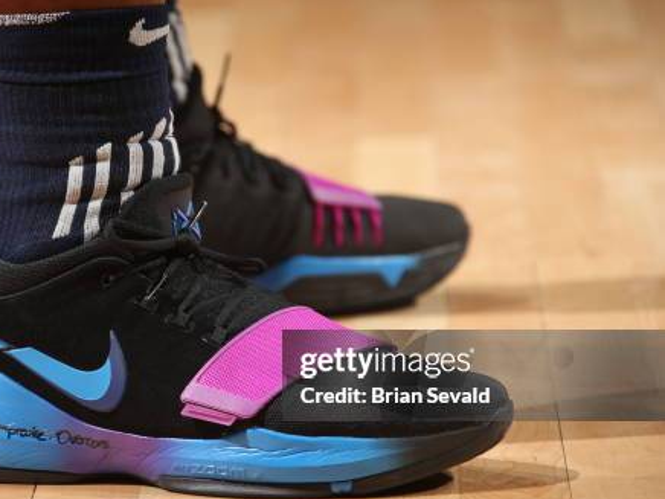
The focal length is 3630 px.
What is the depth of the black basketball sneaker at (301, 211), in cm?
204.2
